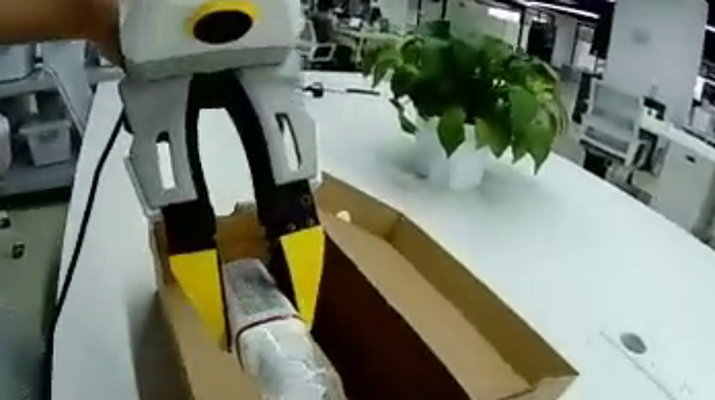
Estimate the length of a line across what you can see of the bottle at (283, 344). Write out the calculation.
Physical size: about 2.7 cm
Edge pixels: (242, 363), (309, 333)
Size in the image = sqrt((309 - 242)^2 + (363 - 333)^2) = 73 px
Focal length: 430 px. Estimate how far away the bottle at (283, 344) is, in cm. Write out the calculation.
Depth = focal length * physical size / size in the image = 430 * 2.7 / 73 = 15.9 cm
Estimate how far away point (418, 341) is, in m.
0.282
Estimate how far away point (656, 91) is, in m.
3.597
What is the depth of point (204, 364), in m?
0.354
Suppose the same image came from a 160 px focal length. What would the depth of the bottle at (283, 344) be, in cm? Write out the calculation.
Depth = focal length * physical size / size in the image = 160 * 2.7 / 73 = 5.9 cm
